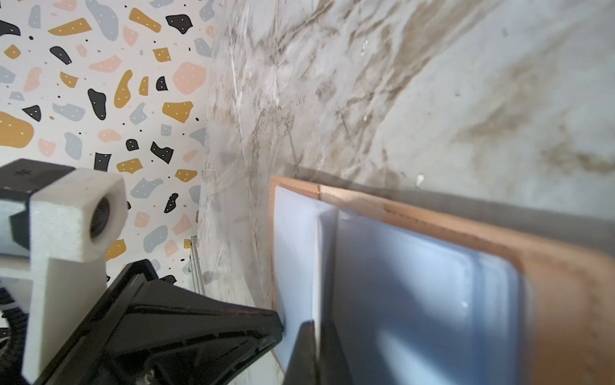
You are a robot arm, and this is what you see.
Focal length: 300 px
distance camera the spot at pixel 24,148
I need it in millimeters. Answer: 510 mm or so.
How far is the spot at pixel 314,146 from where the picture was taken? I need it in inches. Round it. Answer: About 6 in.
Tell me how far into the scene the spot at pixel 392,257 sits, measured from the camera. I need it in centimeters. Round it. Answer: About 10 cm from the camera.
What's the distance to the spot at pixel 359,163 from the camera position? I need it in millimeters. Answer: 118 mm from the camera.
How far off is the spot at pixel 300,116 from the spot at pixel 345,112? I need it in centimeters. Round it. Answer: It comes to 5 cm.
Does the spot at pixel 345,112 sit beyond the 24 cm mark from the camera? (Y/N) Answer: N
